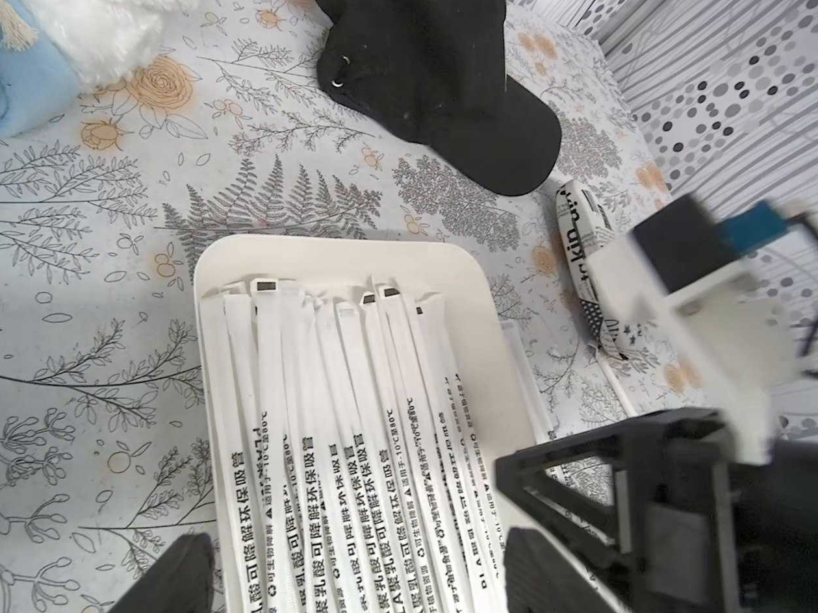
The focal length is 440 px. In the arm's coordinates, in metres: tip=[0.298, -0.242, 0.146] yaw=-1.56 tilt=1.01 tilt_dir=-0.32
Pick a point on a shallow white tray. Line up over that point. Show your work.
Shallow white tray: at (429, 267)
Where the gripper would land: (221, 543)
Error right in the image ~ 0.113 m
Error up in the image ~ 0.152 m
Image right, in the arm's axes = (cos(yaw), sin(yaw)) = (cos(-1.56), sin(-1.56)) = (0.011, -1.000)
Image up, in the arm's axes = (-sin(yaw), cos(yaw)) = (1.000, 0.011)
Move = error right * image right + error up * image up = 0.113 * (0.011, -1.000) + 0.152 * (1.000, 0.011) = (0.153, -0.111) m
Target = tip + move = (0.298, -0.242) + (0.153, -0.111) = (0.451, -0.353) m
Distance to move = sqrt(0.153**2 + (-0.111)**2) = 0.189 m
Lined up to begin with (within 0.02 m)? 0.189 >= 0.02, so no
